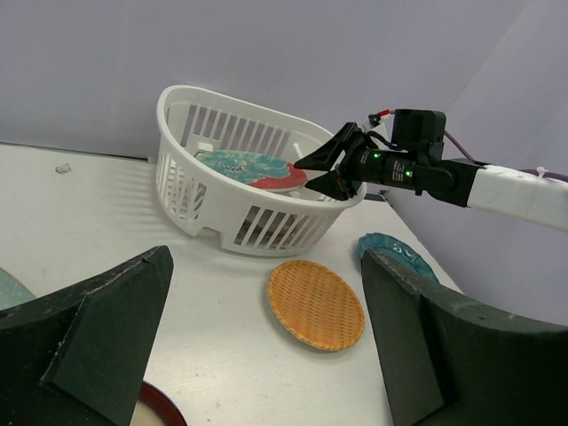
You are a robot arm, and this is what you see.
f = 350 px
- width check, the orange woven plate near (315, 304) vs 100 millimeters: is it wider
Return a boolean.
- true
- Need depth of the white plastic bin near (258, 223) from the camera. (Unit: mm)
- The white plastic bin near (258, 223) sits about 569 millimeters away.
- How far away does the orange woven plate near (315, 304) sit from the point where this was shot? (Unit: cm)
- I'd estimate 59.0 centimeters.
